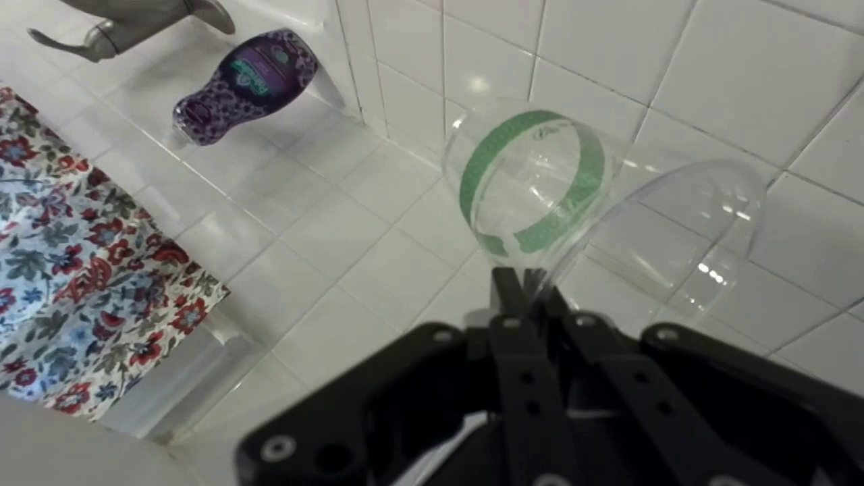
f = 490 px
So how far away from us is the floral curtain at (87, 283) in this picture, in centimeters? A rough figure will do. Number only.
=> 57
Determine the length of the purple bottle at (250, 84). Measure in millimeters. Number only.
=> 223
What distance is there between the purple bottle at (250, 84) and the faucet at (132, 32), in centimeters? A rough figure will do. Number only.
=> 34
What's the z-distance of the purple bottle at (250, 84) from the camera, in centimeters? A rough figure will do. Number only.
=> 69
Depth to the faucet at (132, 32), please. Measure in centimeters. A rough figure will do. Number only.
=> 86
